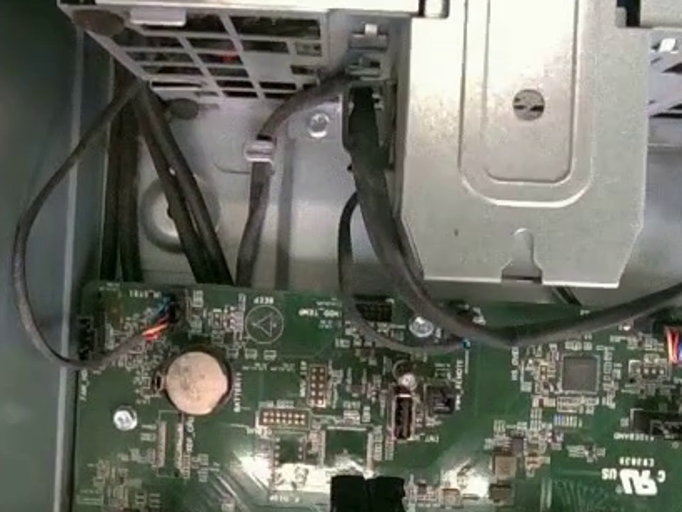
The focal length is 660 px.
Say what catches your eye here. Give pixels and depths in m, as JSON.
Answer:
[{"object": "metal drive cage", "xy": [524, 87], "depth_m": 0.132}]

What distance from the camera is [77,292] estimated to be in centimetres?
21.1

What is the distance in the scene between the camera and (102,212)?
226 mm

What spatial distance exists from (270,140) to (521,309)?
99 millimetres

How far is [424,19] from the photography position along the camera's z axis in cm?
13.1

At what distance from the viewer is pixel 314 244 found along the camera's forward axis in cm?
22.7

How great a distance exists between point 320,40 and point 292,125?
2.86 inches

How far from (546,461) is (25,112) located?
0.188m

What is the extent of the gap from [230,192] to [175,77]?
50mm

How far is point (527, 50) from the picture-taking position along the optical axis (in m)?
0.132

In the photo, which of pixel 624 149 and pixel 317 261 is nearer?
pixel 624 149

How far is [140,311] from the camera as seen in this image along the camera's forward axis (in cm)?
21.3

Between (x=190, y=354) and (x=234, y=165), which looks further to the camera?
(x=234, y=165)

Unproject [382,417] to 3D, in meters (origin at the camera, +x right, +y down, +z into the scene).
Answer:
(0.013, 0.052, 0.215)

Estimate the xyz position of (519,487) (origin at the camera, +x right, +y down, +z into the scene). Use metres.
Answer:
(0.057, 0.075, 0.216)

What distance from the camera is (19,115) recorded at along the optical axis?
0.556 ft

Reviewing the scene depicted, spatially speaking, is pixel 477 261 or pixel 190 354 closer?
pixel 477 261

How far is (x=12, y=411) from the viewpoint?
0.573 ft
